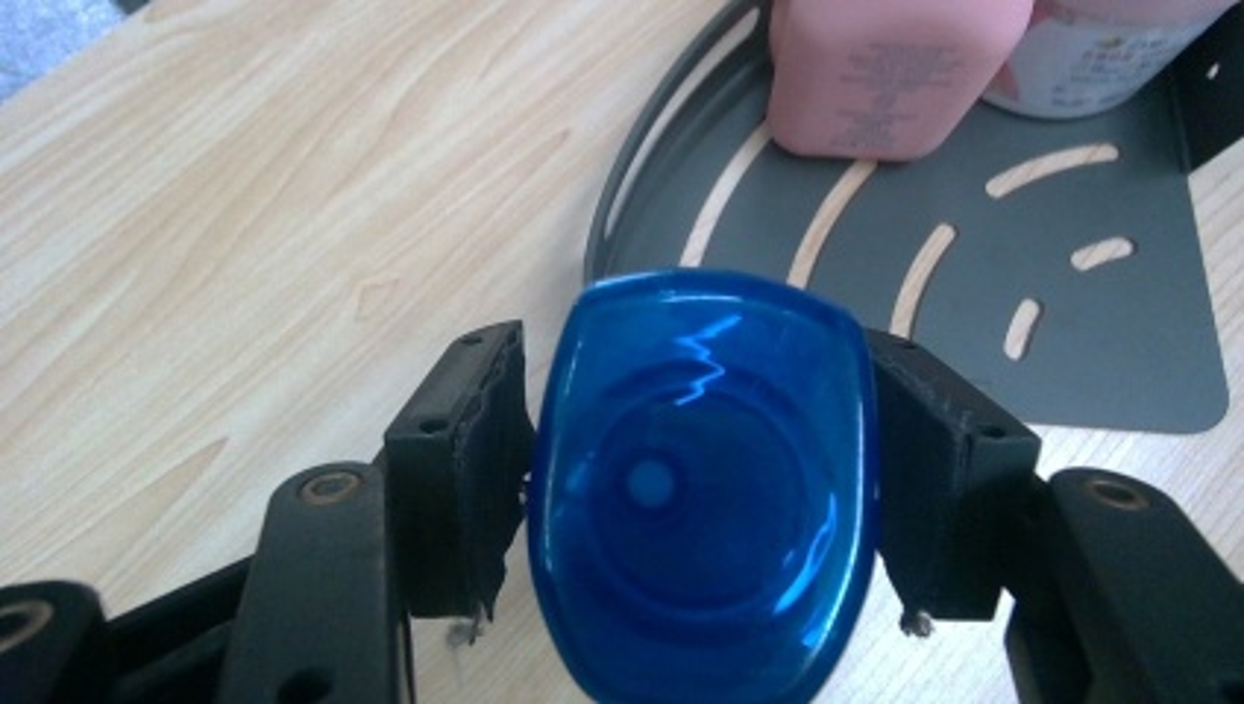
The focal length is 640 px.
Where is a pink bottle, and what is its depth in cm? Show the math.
Position in the image: (887, 66)
Edge pixels: (776, 80), (987, 80)
Size in the image = 987 - 776 = 211 px
Real size ≈ 6.5 cm
Depth = focal length · real size / size in the image = 640 · 6.5 / 211 = 19.7 cm
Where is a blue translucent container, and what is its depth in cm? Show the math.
Position in the image: (702, 506)
Edge pixels: (532, 485), (875, 485)
Size in the image = 875 - 532 = 343 px
Real size ≈ 4.5 cm
Depth = focal length · real size / size in the image = 640 · 4.5 / 343 = 8.4 cm
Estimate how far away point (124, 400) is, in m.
0.236
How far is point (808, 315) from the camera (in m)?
0.088
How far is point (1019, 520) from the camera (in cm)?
7.4
